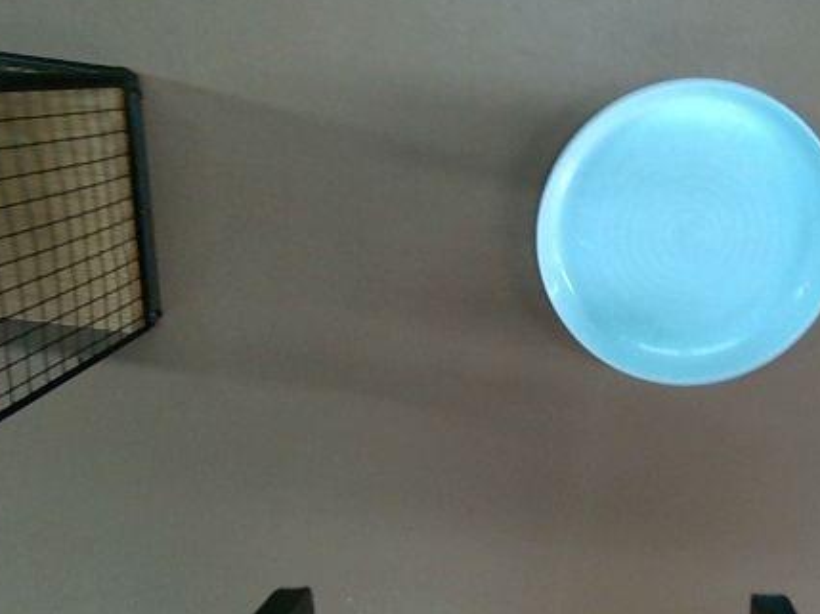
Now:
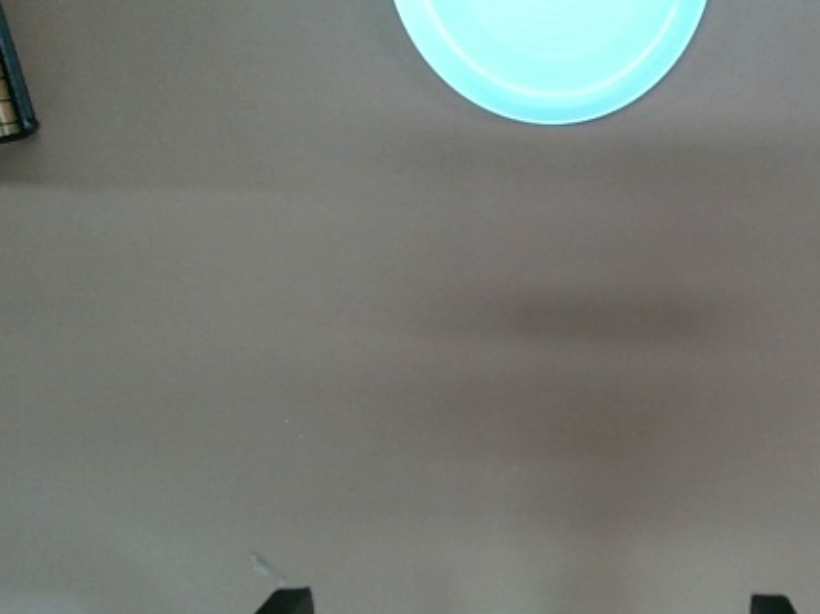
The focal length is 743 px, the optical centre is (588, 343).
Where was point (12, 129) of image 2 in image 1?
[140, 324]
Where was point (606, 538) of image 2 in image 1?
out of view
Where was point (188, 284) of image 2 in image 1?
[277, 468]
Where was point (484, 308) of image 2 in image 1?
[564, 522]
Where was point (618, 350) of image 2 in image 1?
[684, 571]
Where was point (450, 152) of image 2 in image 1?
[558, 385]
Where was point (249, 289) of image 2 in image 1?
[337, 480]
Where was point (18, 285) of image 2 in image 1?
[105, 450]
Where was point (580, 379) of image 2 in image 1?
[643, 592]
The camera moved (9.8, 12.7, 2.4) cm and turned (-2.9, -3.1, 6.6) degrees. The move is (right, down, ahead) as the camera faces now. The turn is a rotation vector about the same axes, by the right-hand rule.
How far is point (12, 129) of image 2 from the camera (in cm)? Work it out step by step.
Match in image 1: (140, 324)
Lens distortion: small
Corrected for the turn = (140, 324) rotated by (2.9, 3.1, -6.6) degrees = (191, 335)
Parallax in y = 335 - 129 = 206 px
Pixels from centre = 335 - 343 = -8 px
Depth = (focal length * move down - pixels from centre * move ahead) / parallax = (743 * 12.7 - (-8) * 2.4) / 206 = (9436.1 - (-19.2)) / 206 = 9455.3 / 206 = 45.9 cm
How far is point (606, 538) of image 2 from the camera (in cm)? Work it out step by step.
Match in image 1: out of view, so can't triangulate
Estimated depth: about 60.5 cm
